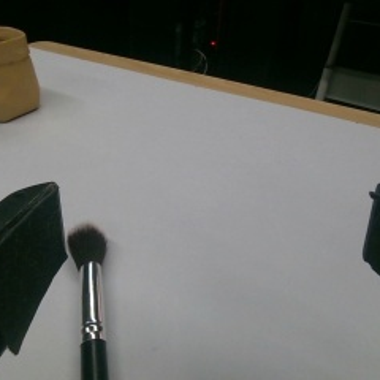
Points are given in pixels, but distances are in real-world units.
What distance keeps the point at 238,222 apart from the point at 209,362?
0.336ft

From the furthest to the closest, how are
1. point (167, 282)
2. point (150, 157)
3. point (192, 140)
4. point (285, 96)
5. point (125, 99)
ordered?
point (285, 96)
point (125, 99)
point (192, 140)
point (150, 157)
point (167, 282)

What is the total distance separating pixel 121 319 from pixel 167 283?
0.107ft

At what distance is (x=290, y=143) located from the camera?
338mm

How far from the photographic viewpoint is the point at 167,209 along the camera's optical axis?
0.827 ft

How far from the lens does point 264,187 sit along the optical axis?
10.96 inches

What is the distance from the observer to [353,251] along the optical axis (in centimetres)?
22.6

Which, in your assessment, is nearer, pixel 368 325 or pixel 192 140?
pixel 368 325

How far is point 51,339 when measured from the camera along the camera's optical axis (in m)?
0.169

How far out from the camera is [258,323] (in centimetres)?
18.1

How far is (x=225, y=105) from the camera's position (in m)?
0.406

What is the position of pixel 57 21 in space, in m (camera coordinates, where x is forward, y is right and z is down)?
(1.425, -0.553, -0.706)

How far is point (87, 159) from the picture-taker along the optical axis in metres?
0.302

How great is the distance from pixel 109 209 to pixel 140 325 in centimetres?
9.7

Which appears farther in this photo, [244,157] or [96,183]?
[244,157]

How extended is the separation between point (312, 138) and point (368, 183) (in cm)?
7.9

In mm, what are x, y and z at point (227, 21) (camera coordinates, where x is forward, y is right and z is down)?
(1796, 194, -883)

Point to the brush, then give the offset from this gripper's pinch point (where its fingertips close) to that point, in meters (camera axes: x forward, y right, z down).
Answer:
[89, 292], offset (0.066, -0.060, 0.047)
